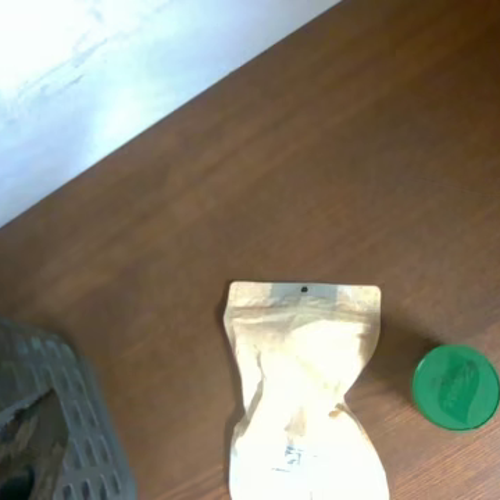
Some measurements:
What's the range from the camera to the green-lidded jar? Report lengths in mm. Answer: 346 mm.
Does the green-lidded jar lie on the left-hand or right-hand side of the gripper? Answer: Right.
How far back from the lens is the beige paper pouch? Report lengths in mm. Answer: 431 mm.
